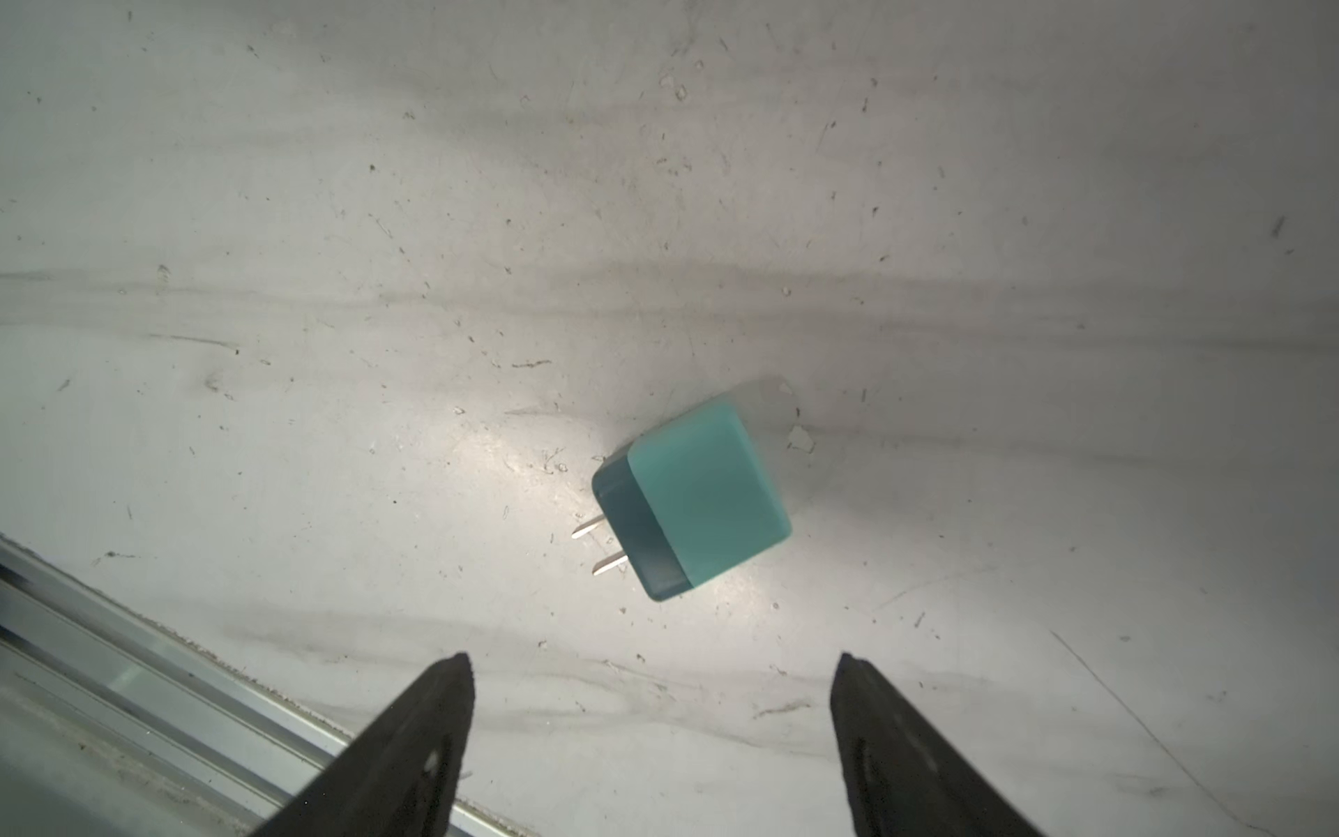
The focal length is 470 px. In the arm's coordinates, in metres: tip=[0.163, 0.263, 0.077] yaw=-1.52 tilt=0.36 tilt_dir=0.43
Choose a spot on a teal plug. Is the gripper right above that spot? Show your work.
Teal plug: pixel (691, 501)
Where the gripper would land: (674, 594)
Error right in the image ~ 0.004 m
Error up in the image ~ 0.025 m
Image right, in the arm's axes = (cos(yaw), sin(yaw)) = (cos(-1.52), sin(-1.52)) = (0.051, -0.999)
Image up, in the arm's axes = (-sin(yaw), cos(yaw)) = (0.999, 0.051)
Move = error right * image right + error up * image up = 0.004 * (0.051, -0.999) + 0.025 * (0.999, 0.051) = (0.025, -0.003) m
Goal = tip + move = (0.163, 0.263) + (0.025, -0.003) = (0.188, 0.260) m
Length of the move = sqrt(0.025**2 + (-0.003)**2) = 0.025 m
Lined up (within 0.02 m)? 0.025 >= 0.02, so no
